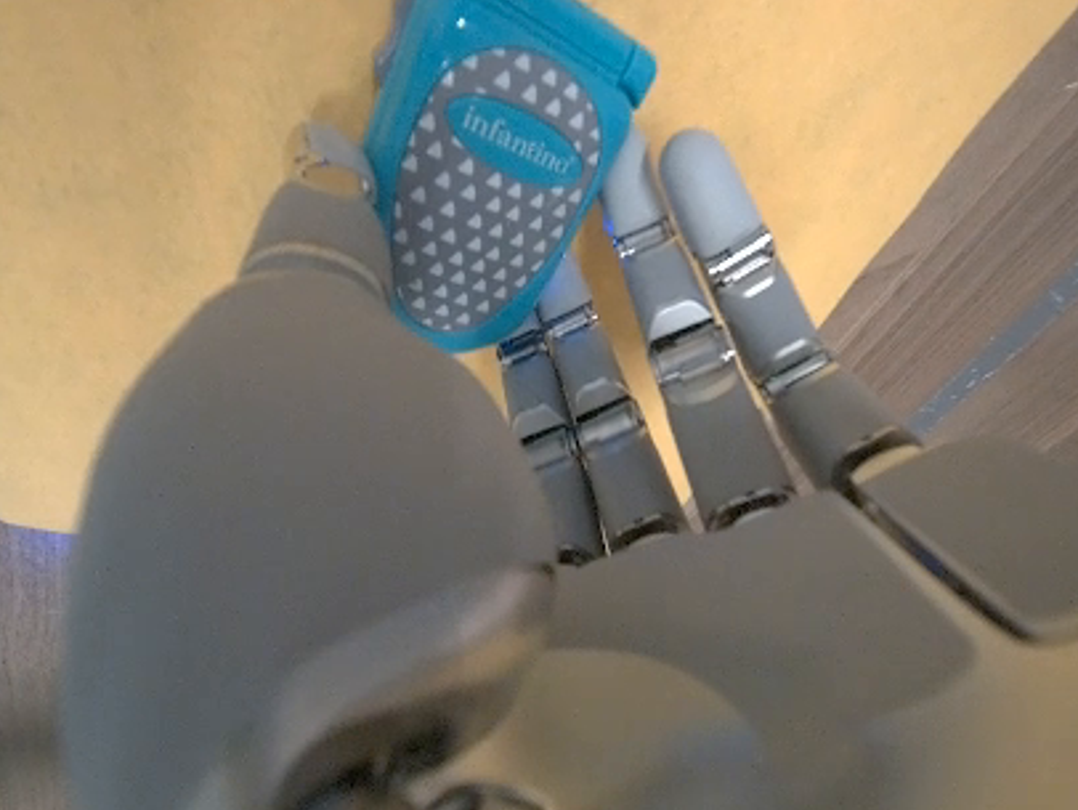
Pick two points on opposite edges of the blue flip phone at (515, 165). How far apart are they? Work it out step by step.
Real size ≈ 4.5 cm
Edge pixels: (380, 98), (591, 204)
Apparent size = √((591 - 380)² + (204 - 98)²) = 236 px
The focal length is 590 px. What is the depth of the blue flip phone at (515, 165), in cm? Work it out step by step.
Depth = focal length × real size / apparent size = 590 × 4.5 / 236 = 11.2 cm
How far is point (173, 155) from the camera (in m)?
0.143
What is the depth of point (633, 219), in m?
0.130
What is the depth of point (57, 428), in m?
0.188
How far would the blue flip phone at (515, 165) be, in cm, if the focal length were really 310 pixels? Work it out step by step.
Depth = focal length × real size / apparent size = 310 × 4.5 / 236 = 5.9 cm
